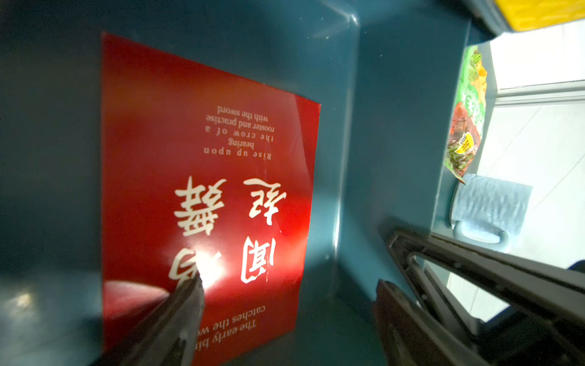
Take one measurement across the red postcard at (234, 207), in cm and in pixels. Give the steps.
Physical size ~ 9.9 cm
Opposite edges: (102, 195), (310, 214)
Size in pixels = sqrt((310 - 102)**2 + (214 - 195)**2) = 209 px
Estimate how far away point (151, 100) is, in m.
0.073
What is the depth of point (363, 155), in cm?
13.6
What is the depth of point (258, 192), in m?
0.105
